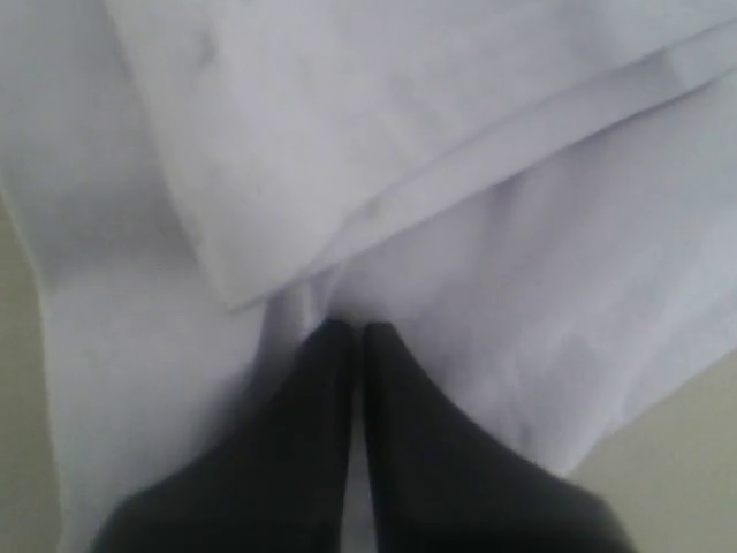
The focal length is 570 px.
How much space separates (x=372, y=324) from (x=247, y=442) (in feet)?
0.17

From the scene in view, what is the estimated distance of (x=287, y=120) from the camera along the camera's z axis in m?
0.12

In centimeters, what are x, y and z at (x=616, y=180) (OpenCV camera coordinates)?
(6.5, -1.8, 14.9)

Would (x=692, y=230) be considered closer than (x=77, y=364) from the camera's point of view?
No

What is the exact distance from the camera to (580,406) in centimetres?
13.9

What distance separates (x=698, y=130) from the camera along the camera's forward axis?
0.16 meters

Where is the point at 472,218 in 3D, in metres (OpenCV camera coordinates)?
(0.026, -0.008, 0.139)

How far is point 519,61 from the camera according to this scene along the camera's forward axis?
0.461 feet

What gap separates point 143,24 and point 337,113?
0.04 m

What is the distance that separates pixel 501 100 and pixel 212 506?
0.11m

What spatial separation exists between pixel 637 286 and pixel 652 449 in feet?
0.15

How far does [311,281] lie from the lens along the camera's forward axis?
0.12 meters

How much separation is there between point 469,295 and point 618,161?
0.183 feet

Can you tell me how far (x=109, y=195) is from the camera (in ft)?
0.37

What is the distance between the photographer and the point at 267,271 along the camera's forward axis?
4.74 inches

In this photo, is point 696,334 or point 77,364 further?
point 696,334

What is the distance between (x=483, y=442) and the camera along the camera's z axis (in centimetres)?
7.2

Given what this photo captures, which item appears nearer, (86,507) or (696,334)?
(86,507)

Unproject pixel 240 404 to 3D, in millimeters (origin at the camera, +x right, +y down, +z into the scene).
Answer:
(-27, 32, 120)

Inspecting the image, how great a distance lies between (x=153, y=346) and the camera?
116 mm

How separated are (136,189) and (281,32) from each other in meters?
0.04
